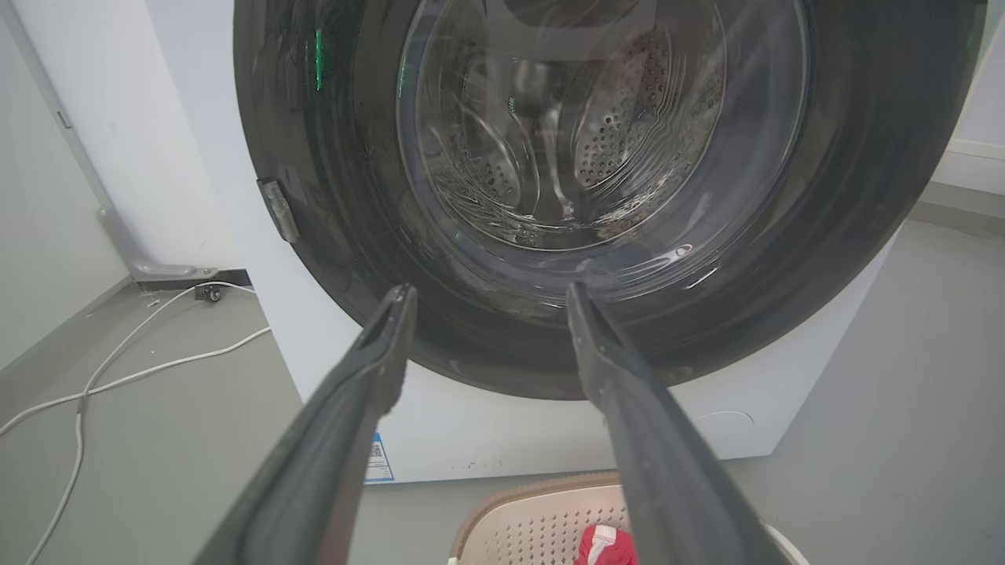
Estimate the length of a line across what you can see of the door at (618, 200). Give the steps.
Real span ≈ 48.6 cm
Edge pixels: (263, 200), (916, 200)
Span in the image = 916 − 263 = 653 px
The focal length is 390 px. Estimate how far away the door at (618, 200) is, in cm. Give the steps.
Distance = focal length × real span / span in the image = 390 × 48.6 / 653 = 29.0 cm
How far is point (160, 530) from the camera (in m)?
0.510
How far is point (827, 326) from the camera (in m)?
0.405
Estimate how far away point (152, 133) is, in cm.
81.7
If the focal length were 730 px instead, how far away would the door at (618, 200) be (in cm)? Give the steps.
Distance = focal length × real span / span in the image = 730 × 48.6 / 653 = 54.3 cm
